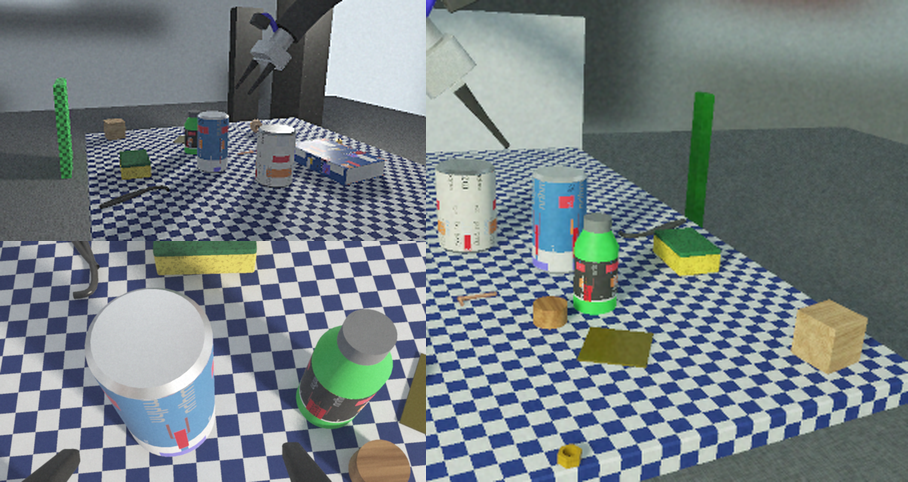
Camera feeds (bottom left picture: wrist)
Operator: Can you tell how far the cylinder at [379, 463] is from the camera?
Robot: 0.279 m.
Operator: Can you tell how far the can at [156, 368] is from the camera?
Robot: 0.200 m.
Operator: Can you tell how far pixel [179, 338] is from the camera?
Robot: 0.208 m.
